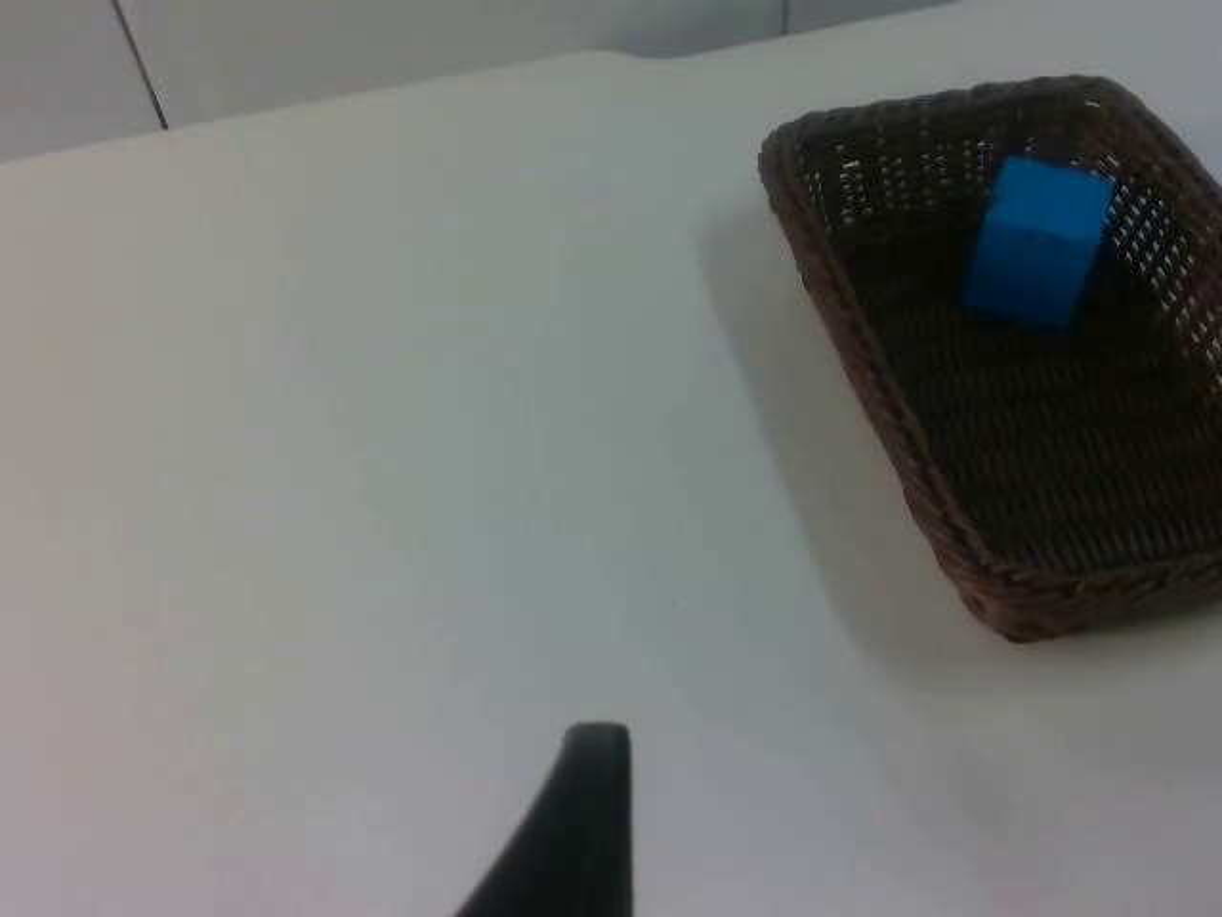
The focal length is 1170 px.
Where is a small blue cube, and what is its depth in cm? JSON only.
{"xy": [1045, 218], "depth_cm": 51.2}
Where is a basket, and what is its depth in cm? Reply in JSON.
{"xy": [1054, 453], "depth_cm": 49.7}
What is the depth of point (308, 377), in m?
0.566
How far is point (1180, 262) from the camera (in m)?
0.531
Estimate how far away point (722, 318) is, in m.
0.581
